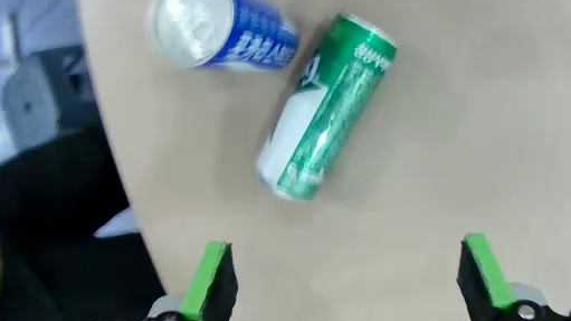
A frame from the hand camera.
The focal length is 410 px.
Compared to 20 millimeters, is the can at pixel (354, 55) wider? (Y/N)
Y
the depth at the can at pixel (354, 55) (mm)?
approx. 263 millimeters
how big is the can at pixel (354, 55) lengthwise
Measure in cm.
approx. 13.3 centimeters
